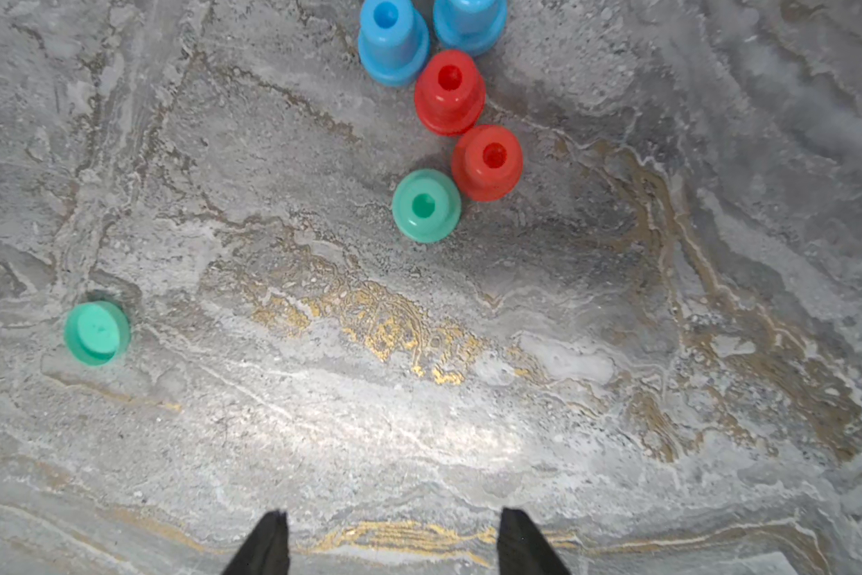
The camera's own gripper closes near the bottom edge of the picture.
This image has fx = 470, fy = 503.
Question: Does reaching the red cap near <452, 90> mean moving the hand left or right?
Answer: Right

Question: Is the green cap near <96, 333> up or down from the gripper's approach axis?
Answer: Down

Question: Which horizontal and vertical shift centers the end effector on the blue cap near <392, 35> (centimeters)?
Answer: 0.3 centimeters left, 8.5 centimeters up

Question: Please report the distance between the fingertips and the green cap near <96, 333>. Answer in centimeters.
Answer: 17.5 centimeters

